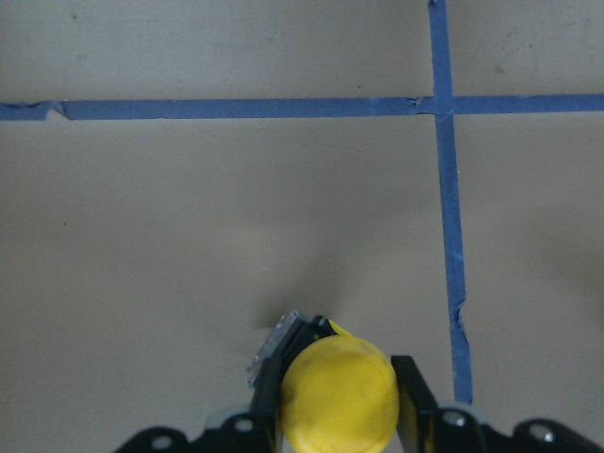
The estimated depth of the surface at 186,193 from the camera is 225 mm.
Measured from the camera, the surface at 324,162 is 231 mm away.
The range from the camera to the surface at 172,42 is 229 mm.
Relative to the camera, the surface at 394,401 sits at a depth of 140 mm.
